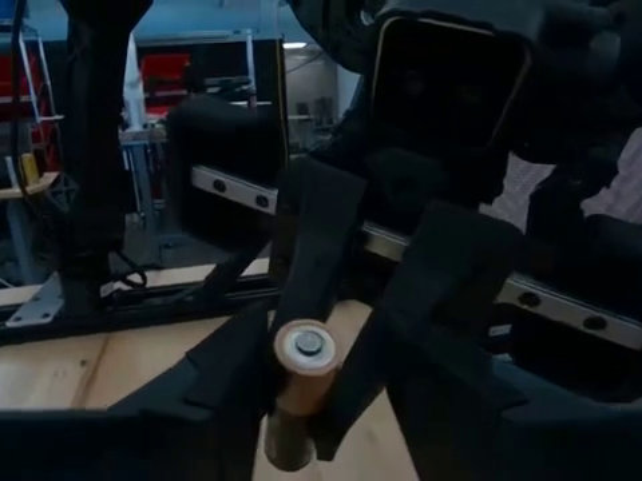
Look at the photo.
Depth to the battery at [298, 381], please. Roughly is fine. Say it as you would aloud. Nine centimetres
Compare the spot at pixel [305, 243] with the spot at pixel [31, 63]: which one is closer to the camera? The spot at pixel [305, 243]
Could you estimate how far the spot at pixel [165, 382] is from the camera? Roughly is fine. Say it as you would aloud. Six centimetres
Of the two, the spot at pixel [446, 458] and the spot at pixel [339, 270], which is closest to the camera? The spot at pixel [446, 458]
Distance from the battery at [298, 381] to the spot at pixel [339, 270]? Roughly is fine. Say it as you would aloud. Five centimetres
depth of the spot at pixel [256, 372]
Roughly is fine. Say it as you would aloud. Eight centimetres
